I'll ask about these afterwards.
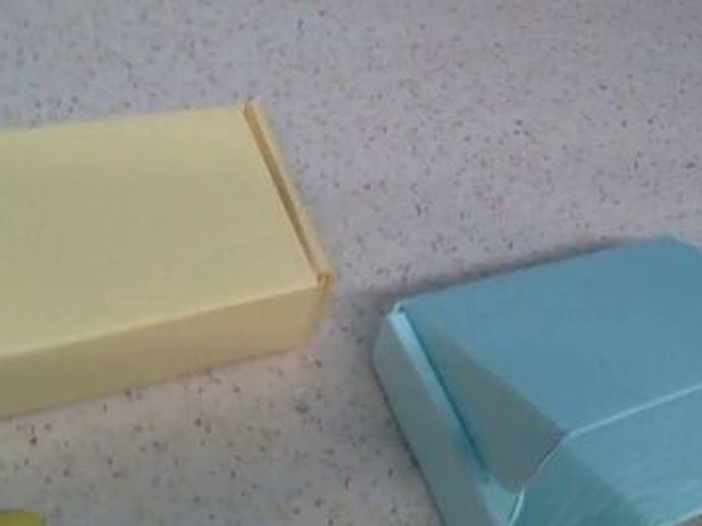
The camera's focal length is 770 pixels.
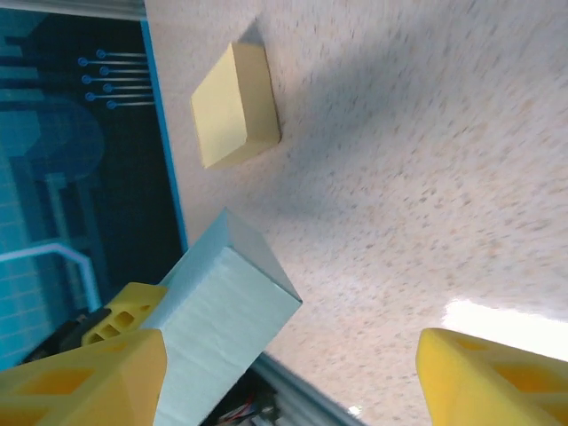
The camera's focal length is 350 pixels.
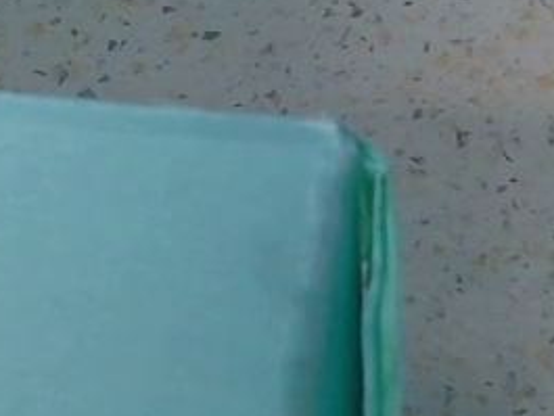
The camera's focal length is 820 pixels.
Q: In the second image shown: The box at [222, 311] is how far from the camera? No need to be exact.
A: 6 inches or so.
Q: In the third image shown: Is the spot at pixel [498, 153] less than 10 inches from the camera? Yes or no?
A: Yes.
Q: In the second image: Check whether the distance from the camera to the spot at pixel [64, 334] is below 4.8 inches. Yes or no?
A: No.
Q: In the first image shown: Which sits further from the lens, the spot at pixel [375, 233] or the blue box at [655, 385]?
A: My answer is the spot at pixel [375, 233].
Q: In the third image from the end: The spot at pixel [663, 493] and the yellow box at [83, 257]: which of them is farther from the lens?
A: The more distant is the yellow box at [83, 257].
